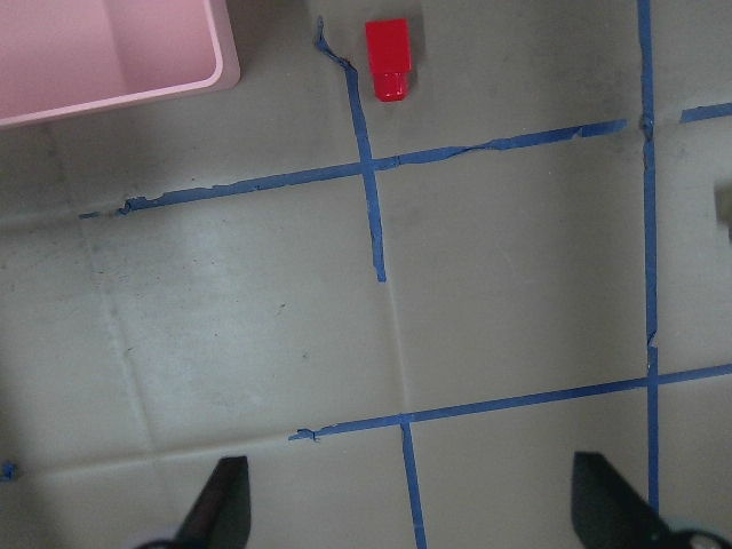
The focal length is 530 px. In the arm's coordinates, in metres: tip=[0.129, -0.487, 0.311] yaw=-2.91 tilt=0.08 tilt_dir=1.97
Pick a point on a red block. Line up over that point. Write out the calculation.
Red block: at (389, 55)
Where the gripper would land: (377, 272)
Gap right in the picture ≈ 0.012 m
Gap up in the picture ≈ 0.174 m
Picture right, in the arm's axes = (cos(yaw), sin(yaw)) = (cos(-2.91), sin(-2.91)) = (-0.973, -0.230)
Picture up, in the arm's axes = (-sin(yaw), cos(yaw)) = (0.230, -0.973)
Move = gap right × picture right + gap up × picture up = 0.012 × (-0.973, -0.230) + 0.174 × (0.230, -0.973) = (0.028, -0.172) m
New position = tip + move = (0.129, -0.487) + (0.028, -0.172) = (0.157, -0.659) m
Distance to move = √(0.028² + (-0.172)²) = 0.174 m
Lined up before moving (within 0.02 m)? 0.174 ≥ 0.02, so no
